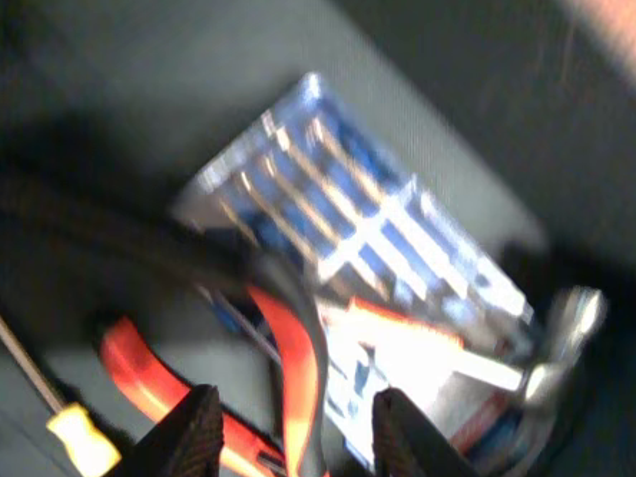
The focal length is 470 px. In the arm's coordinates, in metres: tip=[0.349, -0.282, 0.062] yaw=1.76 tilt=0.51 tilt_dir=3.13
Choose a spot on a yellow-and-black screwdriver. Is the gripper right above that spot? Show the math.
Yellow-and-black screwdriver: pixel (89, 447)
Going straight down, the gripper lands at: (286, 381)
Gap right in the picture ≈ -0.058 m
Gap up in the picture ≈ -0.027 m
Picture right, in the arm's axes = (cos(yaw), sin(yaw)) = (cos(1.76), sin(1.76)) = (-0.188, 0.982)
Picture up, in the arm's axes = (-sin(yaw), cos(yaw)) = (-0.982, -0.188)
Move = gap right · picture right + gap up · picture up = -0.058 · (-0.188, 0.982) + (-0.027) · (-0.982, -0.188) = (0.037, -0.052) m
Goal = tip + move = (0.349, -0.282) + (0.037, -0.052) = (0.386, -0.334) m
Length of the move = √(0.037² + (-0.052)²) = 0.064 m
Lined up (within 0.02 m)? 0.064 ≥ 0.02, so no
